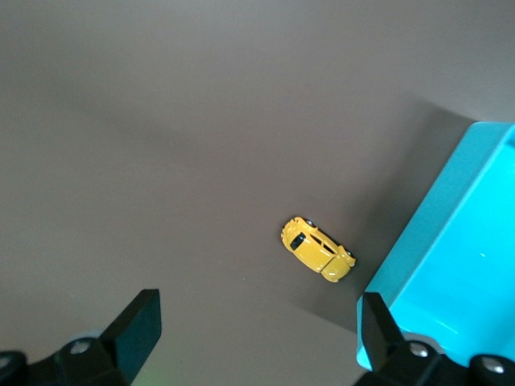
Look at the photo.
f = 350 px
Prompt: In the camera image, does the yellow beetle car fail to be on the gripper's left?
Response: yes

Prompt: Suppose the arm on whichever side of the frame is closer handles the turquoise bin at (x=473, y=278). Is that the right-side arm?
Response: yes

